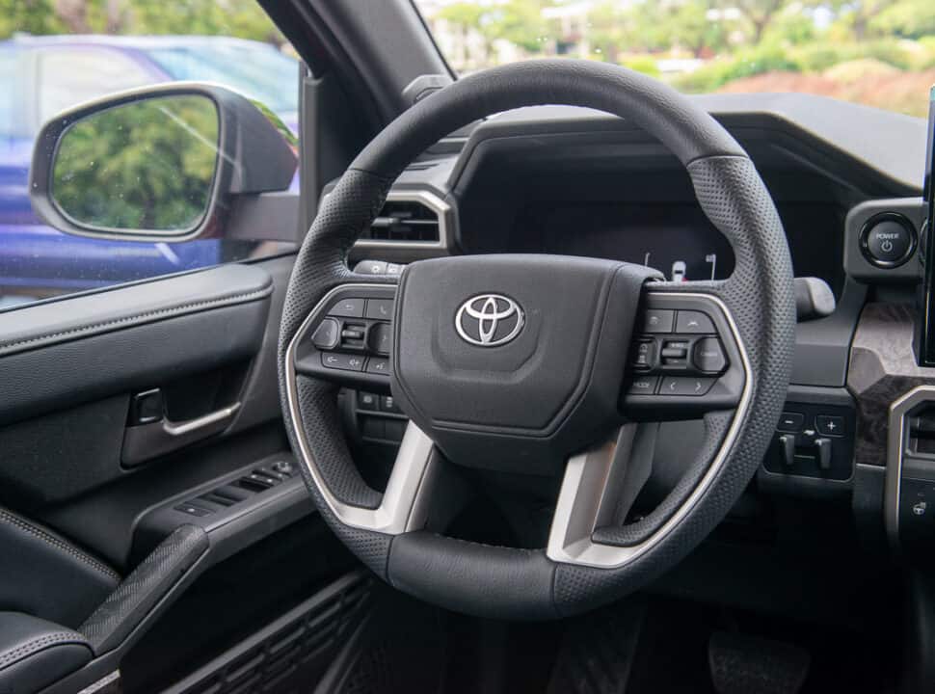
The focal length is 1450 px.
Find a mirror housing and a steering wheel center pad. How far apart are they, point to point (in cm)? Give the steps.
Mirror housing: pixel (233, 174), depth ≈ 147.9 cm
Steering wheel center pad: pixel (520, 367), depth ≈ 96.3 cm
Offset across the image ≈ 33.2 cm
Depth offset = 147.9 - 96.3 = 51.6 cm
Straight-line distance = sqrt(offset across the image^2 + depth offset^2) = sqrt(33.2^2 + 51.6^2) = 61.4 cm
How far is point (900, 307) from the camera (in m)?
1.109
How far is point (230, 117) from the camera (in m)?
1.462
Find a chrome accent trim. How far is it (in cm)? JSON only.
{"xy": [598, 475], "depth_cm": 96.5}
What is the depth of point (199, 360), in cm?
126.6
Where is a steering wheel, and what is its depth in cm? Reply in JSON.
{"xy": [540, 364], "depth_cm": 95.9}
